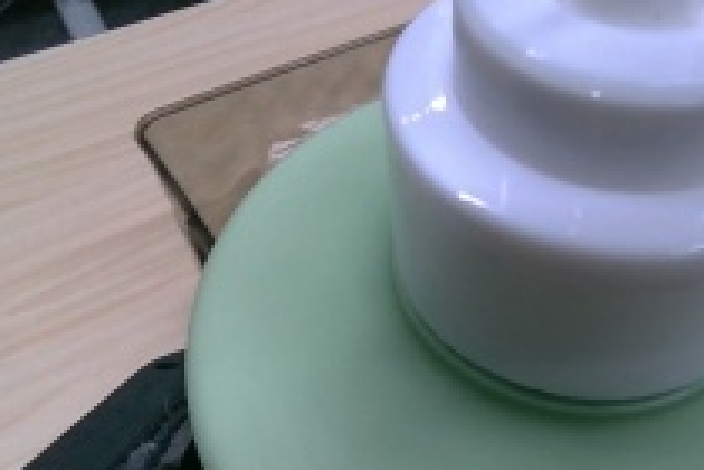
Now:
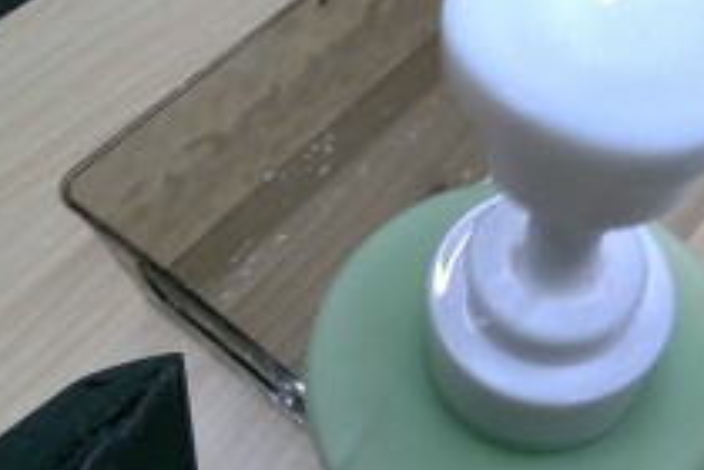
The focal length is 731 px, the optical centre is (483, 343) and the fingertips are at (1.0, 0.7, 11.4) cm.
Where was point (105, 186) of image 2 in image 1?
[191, 140]
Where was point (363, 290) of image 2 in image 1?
[338, 151]
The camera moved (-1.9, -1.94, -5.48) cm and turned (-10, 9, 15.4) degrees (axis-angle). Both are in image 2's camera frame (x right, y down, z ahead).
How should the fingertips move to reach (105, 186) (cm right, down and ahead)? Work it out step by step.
Match in image 1: (191, 140)
Lens distortion: small
Without the rotation = (191, 140) rotated by (10, -9, -15.4) degrees = (-45, 88)
Disparity in x = -45 - 105 = -150 px
Pixels from centre = -45 - 483 = -528 px
Depth = (focal length · move right - pixels from centre · move ahead) / disparity = (731 · (-1.9) - (-528) · (-5.48)) / (-150) = (-1388.9 - 2893.44) / (-150) = -4282.34 / (-150) = 28.5 cm
Right of the camera ≈ -14.9 cm
Down from the camera ≈ -6.2 cm
From the fingertips = (right, down, depth) - fingertips = (-14.9, -6.2, 28.5) - (1.0, 0.7, 11.4) = (-15.9, -6.9, 17.1) cm
If I closed now, would that point be between the fingertips? no
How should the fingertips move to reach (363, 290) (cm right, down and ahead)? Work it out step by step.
Match in image 1: (338, 151)
Lens distortion: small
Without the rotation = (338, 151) rotated by (10, -9, -15.4) degrees = (131, 62)
Disparity in x = 131 - 363 = -232 px
Pixels from centre = 131 - 483 = -352 px
Depth = (focal length · move right - pixels from centre · move ahead) / disparity = (731 · (-1.9) - (-352) · (-5.48)) / (-232) = (-1388.9 - 1928.96) / (-232) = -3317.86 / (-232) = 14.3 cm
Right of the camera = (x - centre x) · depth / focal length = (363 - 483) · 14.3 / 731 = -2.3 cm
Down from the camera = (y - centre y) · depth / focal length = (290 - 343) · 14.3 / 731 = -1.0 cm
From the fingertips = (right, down, depth) - fingertips = (-2.3, -1.0, 14.3) - (1.0, 0.7, 11.4) = (-3.3, -1.7, 2.9) cm
If I closed now, would that point be between the fingertips? no
